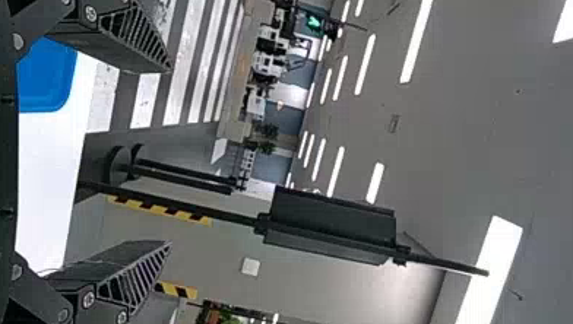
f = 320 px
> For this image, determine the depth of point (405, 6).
4803 millimetres.
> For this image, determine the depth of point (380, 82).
5125 millimetres.
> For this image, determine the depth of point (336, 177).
6249 millimetres.
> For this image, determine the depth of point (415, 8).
4412 millimetres.
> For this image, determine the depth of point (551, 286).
1633 millimetres.
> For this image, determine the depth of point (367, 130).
5170 millimetres.
